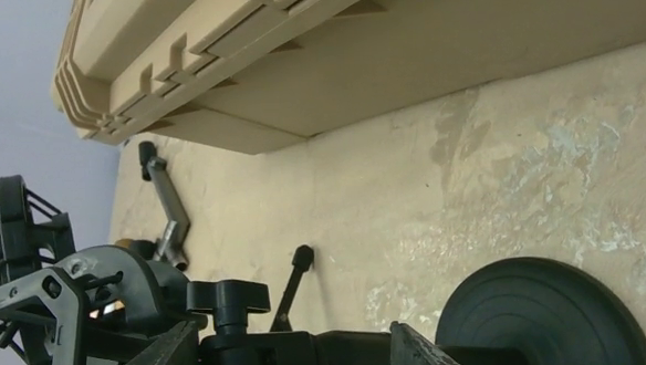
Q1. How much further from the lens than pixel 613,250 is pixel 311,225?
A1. Around 6.9 in

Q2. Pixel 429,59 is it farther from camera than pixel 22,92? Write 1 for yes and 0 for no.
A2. 0

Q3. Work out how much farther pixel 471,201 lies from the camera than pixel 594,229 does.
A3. Around 2.1 in

